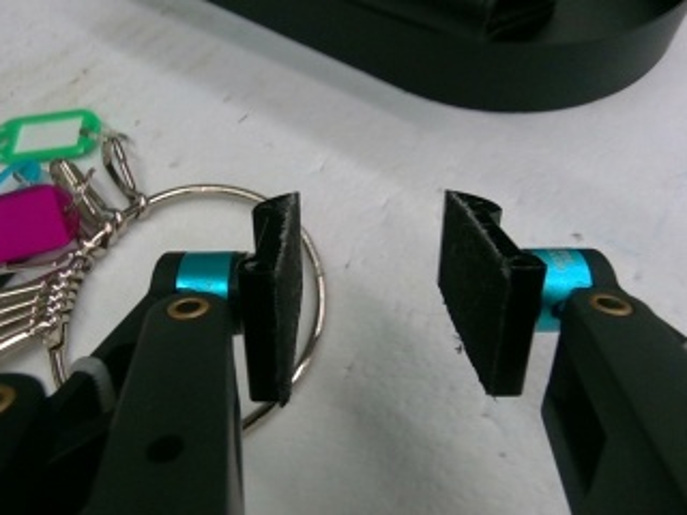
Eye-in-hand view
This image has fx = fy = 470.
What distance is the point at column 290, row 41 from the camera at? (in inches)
about 8.3 inches
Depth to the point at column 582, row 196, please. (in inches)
about 6.2 inches
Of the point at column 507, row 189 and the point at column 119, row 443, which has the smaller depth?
the point at column 119, row 443
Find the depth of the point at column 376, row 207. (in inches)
about 6.3 inches
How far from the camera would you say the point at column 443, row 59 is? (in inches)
about 6.6 inches
